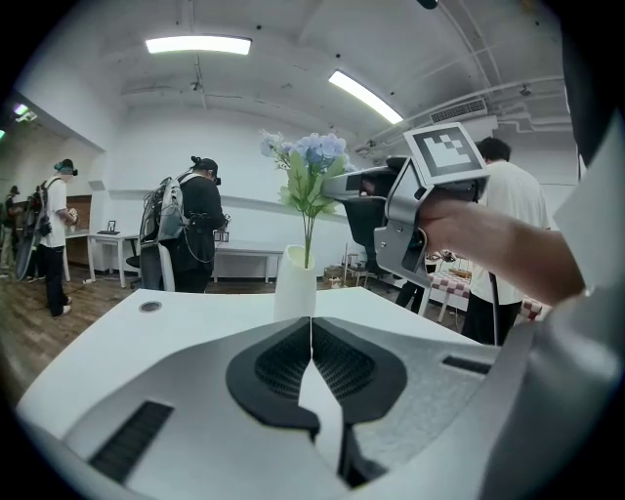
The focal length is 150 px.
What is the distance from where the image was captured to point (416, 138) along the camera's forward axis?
10.4 centimetres

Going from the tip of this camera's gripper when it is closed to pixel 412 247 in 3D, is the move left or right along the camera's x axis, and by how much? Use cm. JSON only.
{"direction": "right", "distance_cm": 10.0}

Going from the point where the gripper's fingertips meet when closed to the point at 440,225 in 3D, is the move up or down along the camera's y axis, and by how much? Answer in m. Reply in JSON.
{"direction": "up", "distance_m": 0.076}

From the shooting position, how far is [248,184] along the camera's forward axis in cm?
225.9

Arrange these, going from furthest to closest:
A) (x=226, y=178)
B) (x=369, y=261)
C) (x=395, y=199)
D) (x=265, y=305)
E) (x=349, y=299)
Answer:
(x=369, y=261)
(x=226, y=178)
(x=349, y=299)
(x=265, y=305)
(x=395, y=199)

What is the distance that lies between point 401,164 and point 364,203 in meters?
0.06

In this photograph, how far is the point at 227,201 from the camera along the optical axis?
219.5 centimetres

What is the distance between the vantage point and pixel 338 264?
129.21 inches

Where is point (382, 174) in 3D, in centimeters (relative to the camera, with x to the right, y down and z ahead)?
(7.9, -8.0, 14.3)

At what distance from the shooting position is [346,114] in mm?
2102

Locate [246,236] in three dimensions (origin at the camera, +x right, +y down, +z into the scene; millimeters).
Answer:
(-1110, -180, 2429)

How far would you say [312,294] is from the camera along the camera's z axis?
0.761 ft

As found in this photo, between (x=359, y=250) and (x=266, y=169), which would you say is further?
(x=359, y=250)

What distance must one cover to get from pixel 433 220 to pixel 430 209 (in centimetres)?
1.2

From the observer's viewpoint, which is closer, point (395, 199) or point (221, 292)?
point (395, 199)

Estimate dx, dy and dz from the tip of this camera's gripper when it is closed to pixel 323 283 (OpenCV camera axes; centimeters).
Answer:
(25.7, 69.4, 284.1)

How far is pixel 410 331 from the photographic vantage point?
339 mm

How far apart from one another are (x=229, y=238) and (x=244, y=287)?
862mm

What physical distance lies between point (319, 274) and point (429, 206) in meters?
3.09

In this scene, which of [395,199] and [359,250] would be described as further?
[359,250]

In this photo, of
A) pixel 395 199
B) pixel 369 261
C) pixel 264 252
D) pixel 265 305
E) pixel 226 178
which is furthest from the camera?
pixel 369 261

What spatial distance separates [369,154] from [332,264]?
9.067ft

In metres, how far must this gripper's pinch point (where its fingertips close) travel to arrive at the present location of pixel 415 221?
0.12

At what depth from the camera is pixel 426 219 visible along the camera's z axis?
0.13m

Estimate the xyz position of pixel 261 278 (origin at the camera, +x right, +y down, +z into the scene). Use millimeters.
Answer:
(-923, 591, 2639)

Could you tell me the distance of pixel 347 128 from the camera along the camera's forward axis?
7.932ft

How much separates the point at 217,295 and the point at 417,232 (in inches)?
21.88
